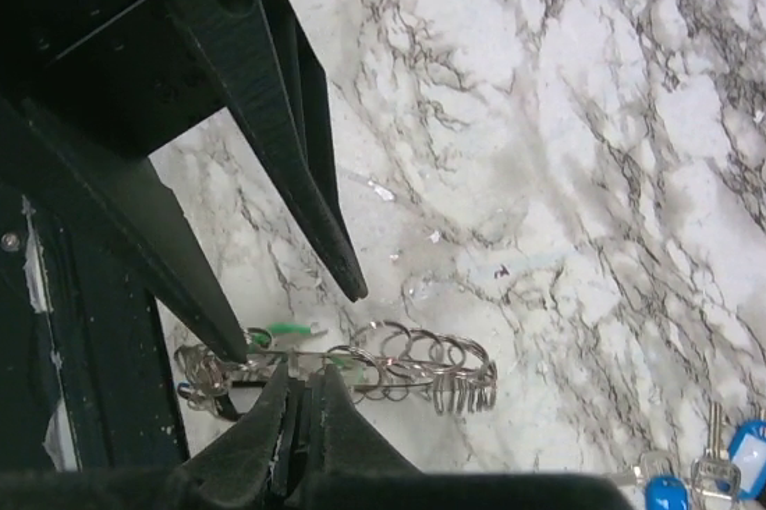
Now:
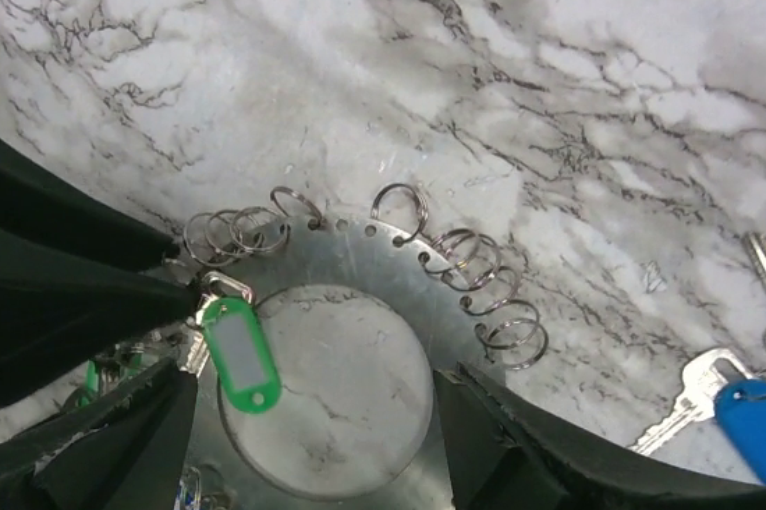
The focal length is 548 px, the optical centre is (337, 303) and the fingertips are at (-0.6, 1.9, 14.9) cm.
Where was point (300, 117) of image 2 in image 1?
[523, 188]
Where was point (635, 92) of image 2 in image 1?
[702, 295]
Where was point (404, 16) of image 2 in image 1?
[610, 176]
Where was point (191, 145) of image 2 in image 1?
[453, 160]
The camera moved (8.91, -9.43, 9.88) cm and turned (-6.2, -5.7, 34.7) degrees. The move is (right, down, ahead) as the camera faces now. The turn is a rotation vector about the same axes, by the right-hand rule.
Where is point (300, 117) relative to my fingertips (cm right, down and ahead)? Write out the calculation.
Same point in image 1: (523, 188)
Lens distortion: small
Corrected for the turn = (523, 188) rotated by (6.2, 5.7, -34.7) degrees = (466, 13)
Disparity in x = 466 − 300 = 166 px
Pixels from centre = 466 − 337 = 129 px
Depth = (focal length × move right − pixels from centre × move ahead) / disparity = (548 × 8.91 − 129 × 9.88) / 166 = (4882.68 − 1274.52) / 166 = 3608.16 / 166 = 21.7 cm
Right of the camera = (x − centre x) × depth / focal length = (300 − 337) × 21.7 / 548 = -1.5 cm
Down from the camera = (y − centre y) × depth / focal length = (117 − 303) × 21.7 / 548 = -7.4 cm
Offset = (right, down, depth) − fingertips = (-1.5, -7.4, 21.7) − (-0.6, 1.9, 14.9) = (-0.9, -9.3, 6.8) cm
Between the fingers? no
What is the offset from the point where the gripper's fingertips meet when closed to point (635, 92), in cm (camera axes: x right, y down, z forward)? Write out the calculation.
Same point in image 1: (702, 295)
Lens distortion: small
Corrected for the turn = (702, 295) rotated by (6.2, 5.7, -34.7) degrees = (699, -10)
Disparity in y = -10 − 92 = -102 px
Pixels from centre = -10 − 303 = -313 px
Depth = (focal length × move down − pixels from centre × move ahead) / disparity = (548 × (-9.43) − (-313) × 9.88) / (-102) = (-5167.64 − (-3092.44)) / (-102) = -2075.2 / (-102) = 20.3 cm
Right of the camera ≈ 11.2 cm
Down from the camera ≈ -8.0 cm
Offset = (right, down, depth) − fingertips = (11.2, -8.0, 20.3) − (-0.6, 1.9, 14.9) = (11.8, -9.9, 5.4) cm
Between the fingers? no
